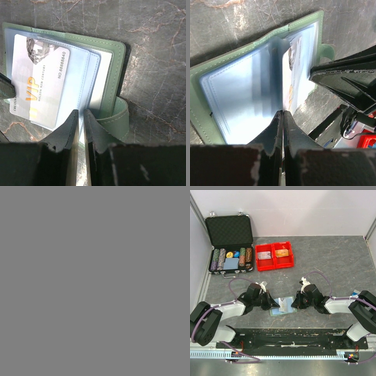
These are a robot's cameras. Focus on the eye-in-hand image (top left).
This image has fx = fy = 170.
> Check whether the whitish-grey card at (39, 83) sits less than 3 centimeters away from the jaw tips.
No
